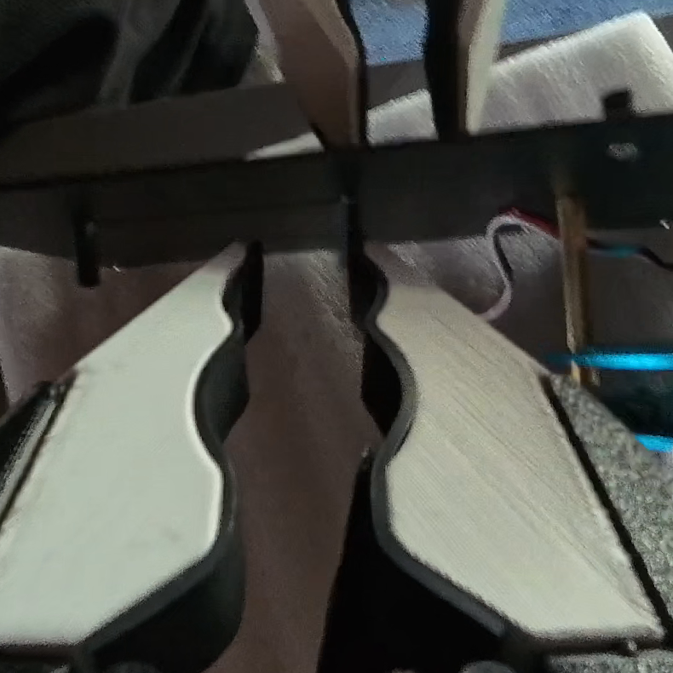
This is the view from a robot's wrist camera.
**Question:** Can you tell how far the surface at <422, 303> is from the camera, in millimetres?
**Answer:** It's roughly 111 millimetres from the lens.

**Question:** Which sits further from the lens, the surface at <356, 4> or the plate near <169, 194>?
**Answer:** Farther: the surface at <356, 4>

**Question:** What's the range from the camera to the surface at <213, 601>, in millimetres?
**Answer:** Looks like 73 millimetres.

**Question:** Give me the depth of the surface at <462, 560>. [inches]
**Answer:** The depth is 2.8 inches.

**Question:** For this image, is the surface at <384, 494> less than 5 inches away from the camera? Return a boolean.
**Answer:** True

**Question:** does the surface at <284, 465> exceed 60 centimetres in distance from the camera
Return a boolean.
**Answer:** False

